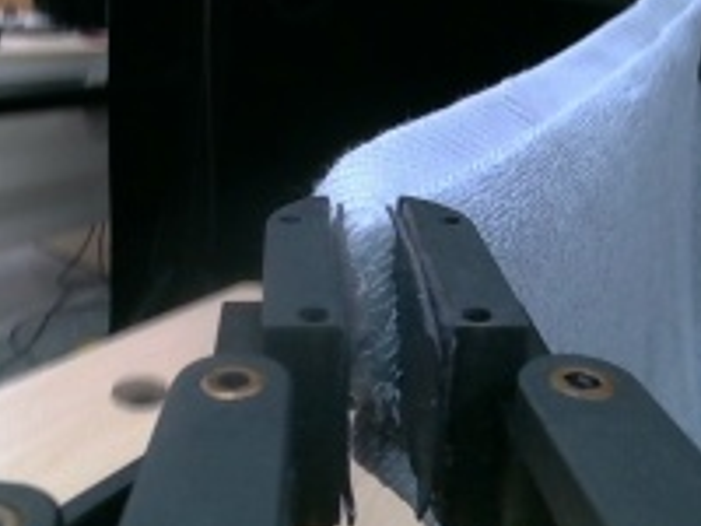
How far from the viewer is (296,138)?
1.614m

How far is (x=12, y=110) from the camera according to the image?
134.8 centimetres

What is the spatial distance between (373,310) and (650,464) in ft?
0.150

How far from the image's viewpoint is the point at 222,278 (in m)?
1.860

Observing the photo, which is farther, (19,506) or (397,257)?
(397,257)

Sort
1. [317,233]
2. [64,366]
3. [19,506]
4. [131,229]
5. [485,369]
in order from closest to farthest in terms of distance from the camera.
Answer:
[19,506]
[485,369]
[317,233]
[64,366]
[131,229]

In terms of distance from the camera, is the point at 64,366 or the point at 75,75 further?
the point at 75,75

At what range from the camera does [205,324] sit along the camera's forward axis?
0.771m

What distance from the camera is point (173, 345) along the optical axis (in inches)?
28.67

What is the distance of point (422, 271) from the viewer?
91mm

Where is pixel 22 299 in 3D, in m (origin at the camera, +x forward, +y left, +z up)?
(2.171, 0.962, -0.108)

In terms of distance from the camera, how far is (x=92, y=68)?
176.3 cm

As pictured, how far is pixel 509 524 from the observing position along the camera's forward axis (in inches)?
3.16

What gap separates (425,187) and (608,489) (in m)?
0.077

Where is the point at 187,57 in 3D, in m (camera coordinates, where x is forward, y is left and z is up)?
(1.614, 0.357, 0.448)

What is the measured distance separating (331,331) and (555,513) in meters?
0.027

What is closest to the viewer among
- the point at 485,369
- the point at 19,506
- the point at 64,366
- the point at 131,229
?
the point at 19,506

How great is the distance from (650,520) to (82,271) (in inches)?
98.35

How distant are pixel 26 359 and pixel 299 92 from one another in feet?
3.222

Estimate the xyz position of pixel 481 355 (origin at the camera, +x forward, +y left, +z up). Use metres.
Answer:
(0.080, -0.013, -0.009)

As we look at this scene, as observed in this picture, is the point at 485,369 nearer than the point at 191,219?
Yes

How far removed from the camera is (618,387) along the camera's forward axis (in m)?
0.074

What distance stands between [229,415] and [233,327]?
24 mm
